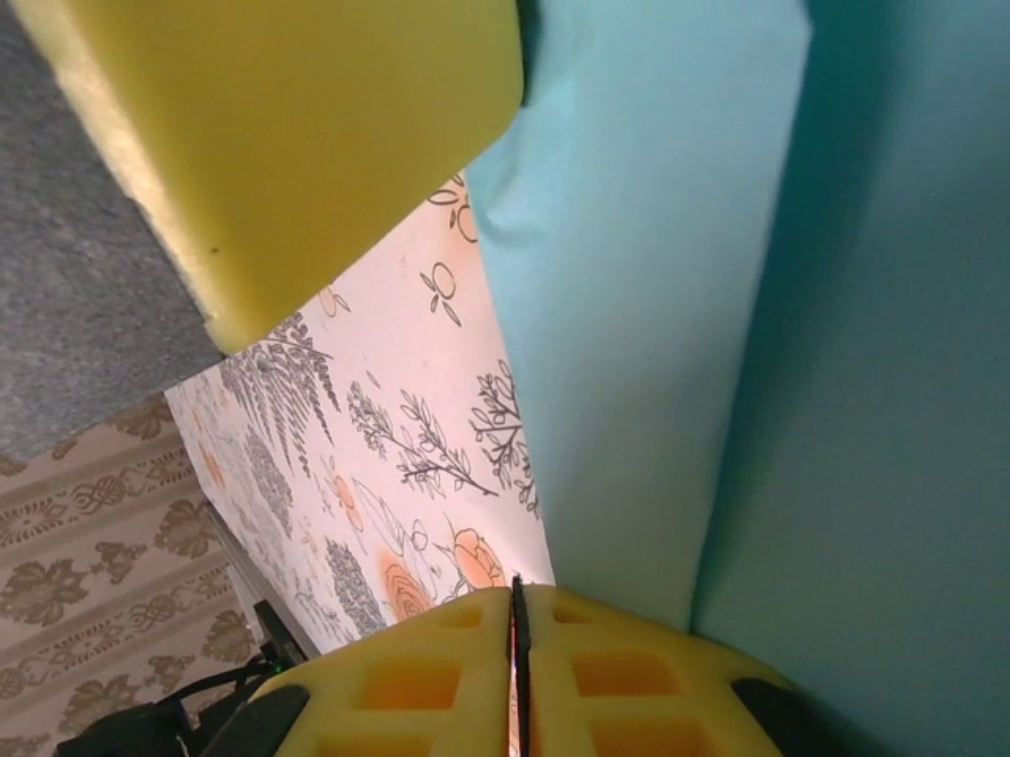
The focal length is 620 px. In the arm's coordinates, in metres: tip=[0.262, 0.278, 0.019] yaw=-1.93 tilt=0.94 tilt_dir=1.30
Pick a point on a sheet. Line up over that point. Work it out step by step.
Sheet: at (679, 316)
Spot straight below the gripper: (555, 588)
Offset right in the picture ≈ 0.017 m
Offset up in the picture ≈ 0.052 m
Picture right, in the arm's axes = (cos(yaw), sin(yaw)) = (cos(-1.93), sin(-1.93)) = (-0.352, -0.936)
Picture up, in the arm's axes = (-sin(yaw), cos(yaw)) = (0.936, -0.352)
Move = offset right · picture right + offset up · picture up = 0.017 · (-0.352, -0.936) + 0.052 · (0.936, -0.352) = (0.043, -0.034) m
New position = tip + move = (0.262, 0.278) + (0.043, -0.034) = (0.305, 0.244) m
Length of the move = √(0.043² + (-0.034)²) = 0.055 m
Lined up already (within 0.02 m)? 0.055 ≥ 0.02, so no
